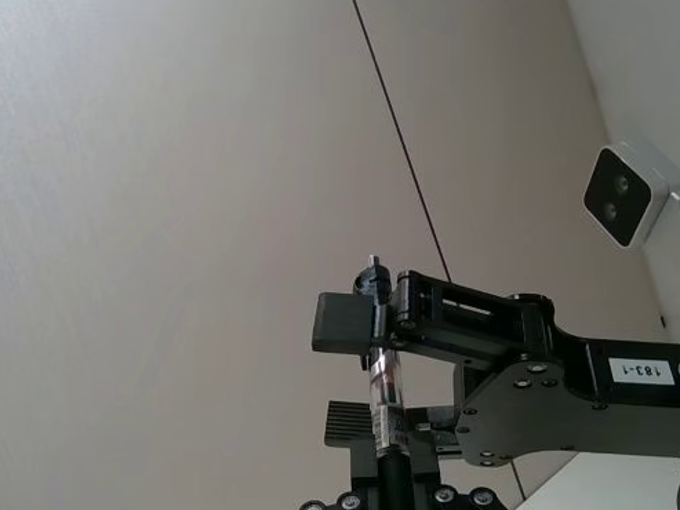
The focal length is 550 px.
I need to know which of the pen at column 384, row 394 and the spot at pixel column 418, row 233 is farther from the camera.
the spot at pixel column 418, row 233
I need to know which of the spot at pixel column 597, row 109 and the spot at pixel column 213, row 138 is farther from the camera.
the spot at pixel column 597, row 109
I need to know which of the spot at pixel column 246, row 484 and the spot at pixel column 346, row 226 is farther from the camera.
the spot at pixel column 346, row 226
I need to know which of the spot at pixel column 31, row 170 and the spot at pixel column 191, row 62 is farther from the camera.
the spot at pixel column 191, row 62
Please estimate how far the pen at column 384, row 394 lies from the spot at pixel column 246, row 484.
307 mm
